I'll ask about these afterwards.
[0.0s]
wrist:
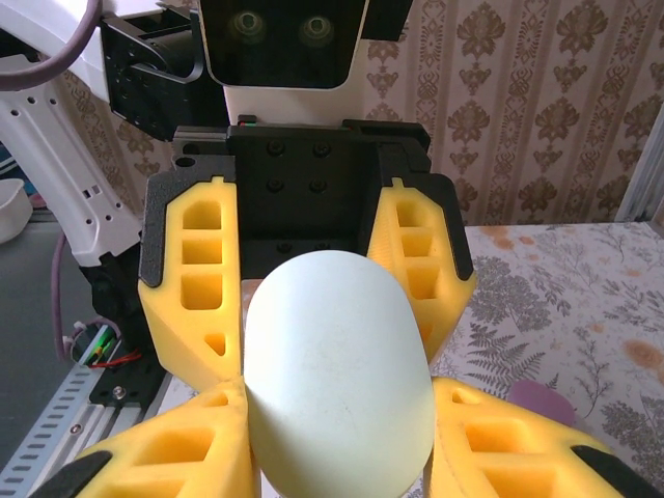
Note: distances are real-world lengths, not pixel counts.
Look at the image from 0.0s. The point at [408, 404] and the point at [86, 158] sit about 40.4 cm from each other.
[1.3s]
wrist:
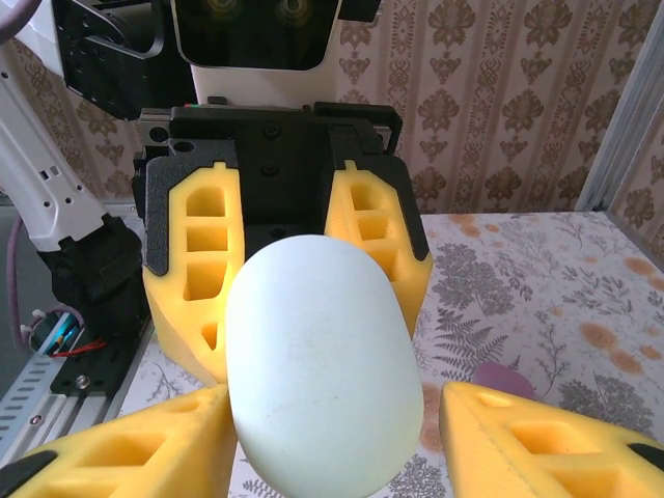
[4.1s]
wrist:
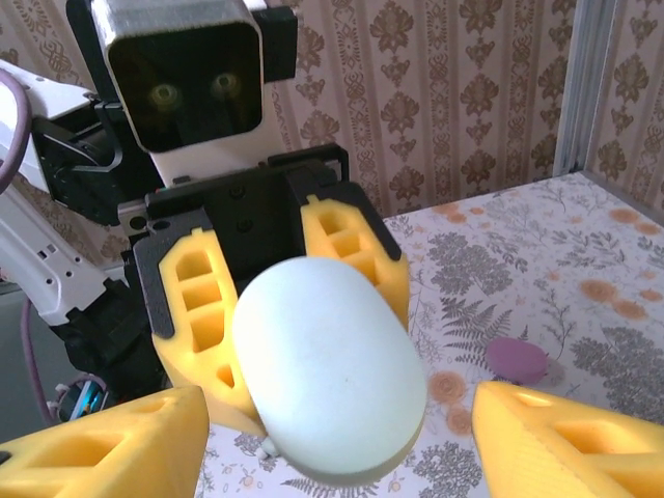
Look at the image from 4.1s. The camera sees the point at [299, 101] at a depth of 66.6 cm.
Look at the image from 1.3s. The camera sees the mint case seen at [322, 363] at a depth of 8.2 cm.
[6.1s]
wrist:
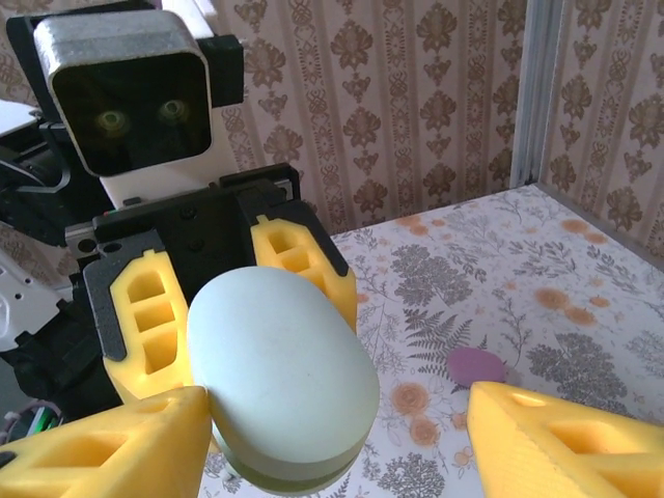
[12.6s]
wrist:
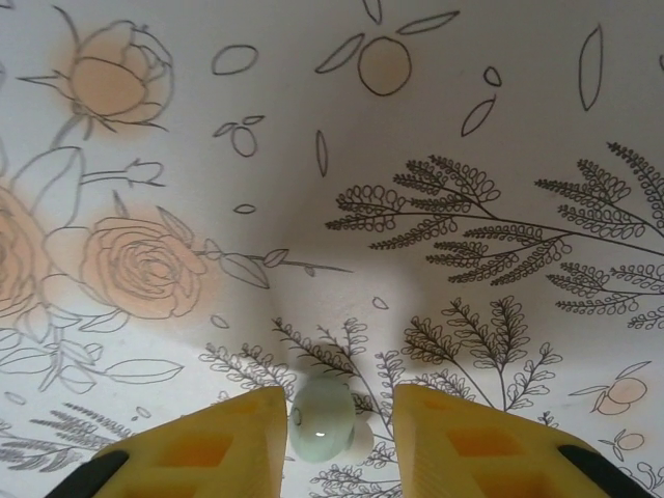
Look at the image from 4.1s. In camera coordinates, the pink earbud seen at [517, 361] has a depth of 41.7 cm.
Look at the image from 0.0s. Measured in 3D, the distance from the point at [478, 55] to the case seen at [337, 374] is 64.9 cm.
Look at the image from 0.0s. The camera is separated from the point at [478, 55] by 60.6 cm.
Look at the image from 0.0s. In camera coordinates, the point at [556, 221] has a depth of 76.6 cm.
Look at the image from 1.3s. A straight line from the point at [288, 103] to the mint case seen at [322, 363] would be 10.1 cm long.
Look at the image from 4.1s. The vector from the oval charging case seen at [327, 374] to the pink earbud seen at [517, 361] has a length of 38.8 cm.
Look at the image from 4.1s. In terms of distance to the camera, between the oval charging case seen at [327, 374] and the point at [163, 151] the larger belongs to the point at [163, 151].
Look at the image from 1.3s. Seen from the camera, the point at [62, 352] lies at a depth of 46.3 cm.
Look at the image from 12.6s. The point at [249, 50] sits 6.8 cm from the camera.
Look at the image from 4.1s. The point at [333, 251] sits 13.4 cm from the camera.
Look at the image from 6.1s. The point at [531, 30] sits 67.0 cm from the camera.
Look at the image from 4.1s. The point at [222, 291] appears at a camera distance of 12.2 cm.
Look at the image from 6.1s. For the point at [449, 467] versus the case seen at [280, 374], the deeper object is the point at [449, 467].
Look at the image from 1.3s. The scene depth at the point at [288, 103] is 14.6 cm.
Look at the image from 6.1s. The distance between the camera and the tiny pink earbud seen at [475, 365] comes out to 43.4 cm.
